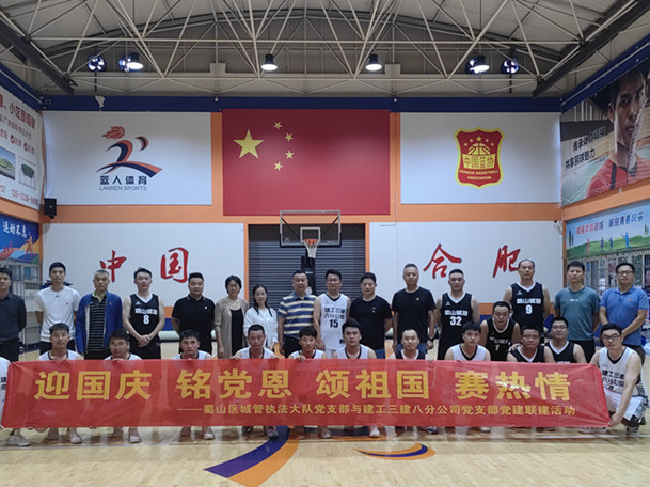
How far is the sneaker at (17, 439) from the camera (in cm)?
626.0
